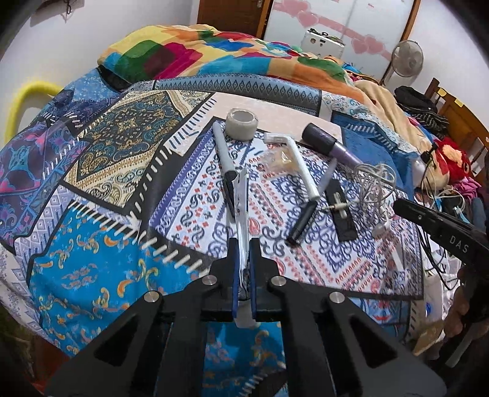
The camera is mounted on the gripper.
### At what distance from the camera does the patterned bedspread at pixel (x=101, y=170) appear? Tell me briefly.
Somewhere near 15.6 centimetres.

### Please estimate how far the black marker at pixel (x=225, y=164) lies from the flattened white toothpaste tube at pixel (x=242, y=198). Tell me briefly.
Straight line: 4.7 centimetres.

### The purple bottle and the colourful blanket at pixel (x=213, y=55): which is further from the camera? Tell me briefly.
The colourful blanket is deeper.

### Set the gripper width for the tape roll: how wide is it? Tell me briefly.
Best guess: 3.5 centimetres.

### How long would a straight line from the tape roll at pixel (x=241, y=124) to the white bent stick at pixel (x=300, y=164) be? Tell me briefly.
7.6 centimetres or so.

